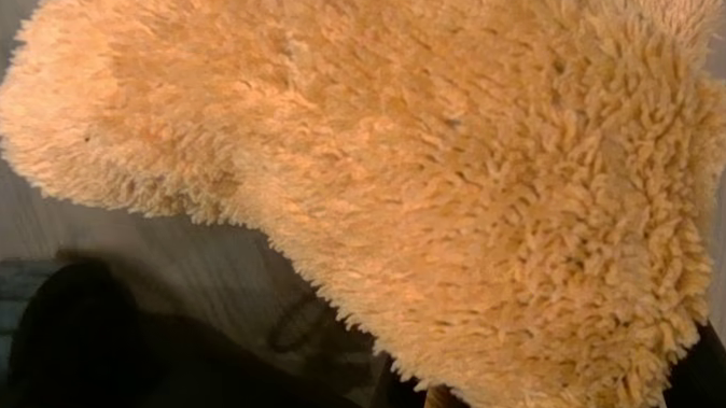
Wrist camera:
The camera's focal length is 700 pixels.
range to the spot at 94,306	517mm
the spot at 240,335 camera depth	547mm
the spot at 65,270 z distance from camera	488mm
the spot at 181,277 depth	524mm
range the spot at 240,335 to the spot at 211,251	81mm
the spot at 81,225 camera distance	514mm
